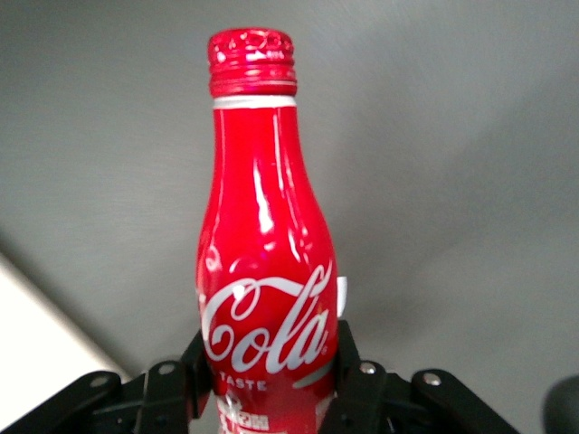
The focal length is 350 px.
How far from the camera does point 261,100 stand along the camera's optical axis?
9.9cm

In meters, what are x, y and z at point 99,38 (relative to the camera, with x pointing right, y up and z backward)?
(-0.110, 0.101, -0.195)

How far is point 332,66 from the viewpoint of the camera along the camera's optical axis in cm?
19.1

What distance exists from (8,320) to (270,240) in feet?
0.796

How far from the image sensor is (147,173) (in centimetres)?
21.1

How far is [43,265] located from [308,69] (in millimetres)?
211

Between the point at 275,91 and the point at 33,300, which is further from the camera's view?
the point at 33,300

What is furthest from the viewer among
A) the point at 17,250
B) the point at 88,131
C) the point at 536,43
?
the point at 17,250

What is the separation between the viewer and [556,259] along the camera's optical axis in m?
0.207

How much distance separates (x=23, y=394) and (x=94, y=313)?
9.0cm

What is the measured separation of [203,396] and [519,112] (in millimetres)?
209

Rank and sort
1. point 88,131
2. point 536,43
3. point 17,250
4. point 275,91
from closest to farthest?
point 275,91, point 536,43, point 88,131, point 17,250

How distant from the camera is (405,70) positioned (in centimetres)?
18.9

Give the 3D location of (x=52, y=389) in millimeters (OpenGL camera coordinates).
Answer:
(-173, -123, -247)

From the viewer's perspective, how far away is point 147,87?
7.85 inches

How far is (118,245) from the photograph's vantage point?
0.223m

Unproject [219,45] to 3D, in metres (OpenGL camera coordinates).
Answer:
(-0.021, 0.049, -0.099)

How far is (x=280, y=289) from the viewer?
10.2 cm

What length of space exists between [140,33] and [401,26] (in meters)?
0.143

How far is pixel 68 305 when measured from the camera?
0.770 ft

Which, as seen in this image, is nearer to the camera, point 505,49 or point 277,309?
point 277,309

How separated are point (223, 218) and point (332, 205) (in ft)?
0.369

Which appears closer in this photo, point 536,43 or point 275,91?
point 275,91
